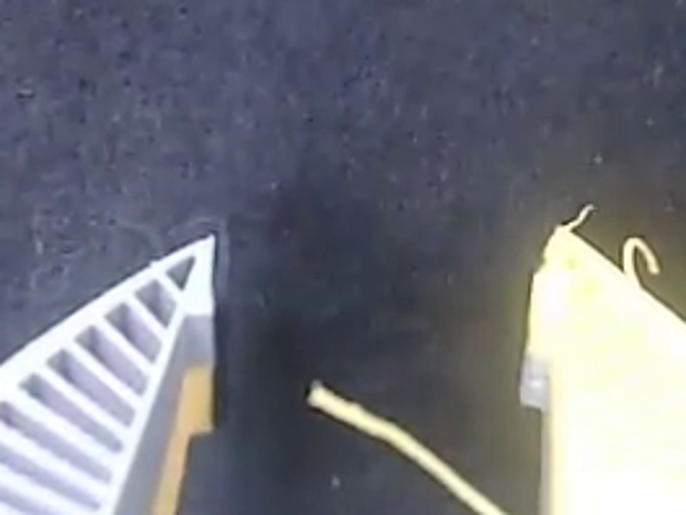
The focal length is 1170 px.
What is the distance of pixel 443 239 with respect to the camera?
0.14 m

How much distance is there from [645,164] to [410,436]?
0.04 meters

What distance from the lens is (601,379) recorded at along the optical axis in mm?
107

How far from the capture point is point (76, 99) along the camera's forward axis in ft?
0.47

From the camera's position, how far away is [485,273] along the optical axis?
0.469 feet

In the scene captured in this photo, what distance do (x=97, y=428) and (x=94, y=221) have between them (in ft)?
0.17

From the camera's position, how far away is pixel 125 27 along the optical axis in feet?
0.46

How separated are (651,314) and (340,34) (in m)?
0.05

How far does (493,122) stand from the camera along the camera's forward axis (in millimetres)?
141

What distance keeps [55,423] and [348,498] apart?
0.06 metres

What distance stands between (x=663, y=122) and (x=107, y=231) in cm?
6.8

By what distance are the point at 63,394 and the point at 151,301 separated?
0.02 metres

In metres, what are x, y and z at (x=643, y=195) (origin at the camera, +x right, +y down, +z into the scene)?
(0.036, -0.007, 0.142)

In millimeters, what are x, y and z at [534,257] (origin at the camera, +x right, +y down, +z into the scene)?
(23, 0, 143)

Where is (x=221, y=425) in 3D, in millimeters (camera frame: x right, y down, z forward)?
(-15, 20, 146)

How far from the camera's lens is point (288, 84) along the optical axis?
0.464ft

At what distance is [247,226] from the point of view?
0.14 metres

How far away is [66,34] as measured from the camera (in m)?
0.14
